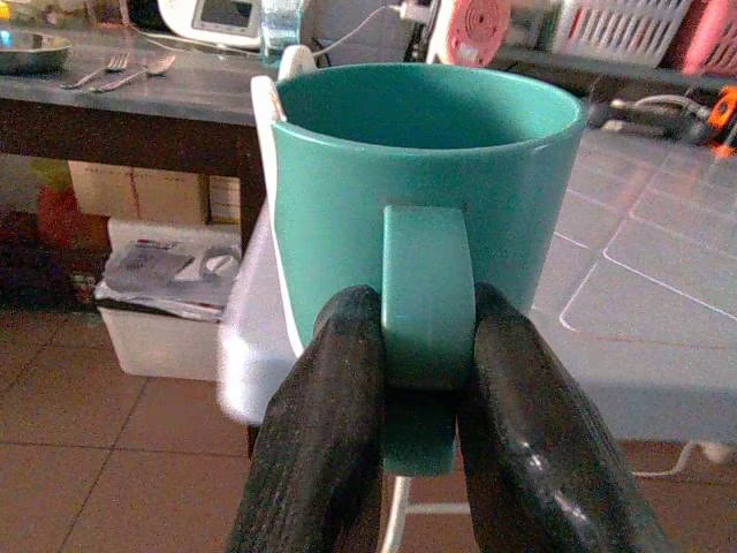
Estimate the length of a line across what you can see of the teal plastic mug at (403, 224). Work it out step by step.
True size ~ 7.2 cm
Edges: (270, 209), (548, 241)
Size in the image = sqrt((548 - 270)**2 + (241 - 209)**2) = 280 px
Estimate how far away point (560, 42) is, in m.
0.83
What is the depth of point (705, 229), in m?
0.41
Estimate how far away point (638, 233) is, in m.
0.38
